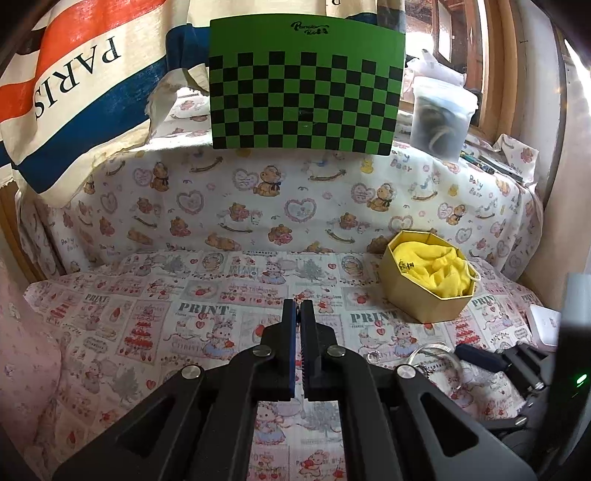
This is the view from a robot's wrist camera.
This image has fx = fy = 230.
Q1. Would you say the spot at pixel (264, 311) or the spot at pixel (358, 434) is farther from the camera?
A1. spot at pixel (264, 311)

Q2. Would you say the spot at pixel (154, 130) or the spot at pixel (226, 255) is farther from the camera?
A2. spot at pixel (226, 255)

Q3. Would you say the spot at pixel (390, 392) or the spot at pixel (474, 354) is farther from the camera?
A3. spot at pixel (474, 354)

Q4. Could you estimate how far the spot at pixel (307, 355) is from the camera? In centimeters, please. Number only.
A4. 7.8

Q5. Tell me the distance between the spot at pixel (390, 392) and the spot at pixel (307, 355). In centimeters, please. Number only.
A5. 3.4

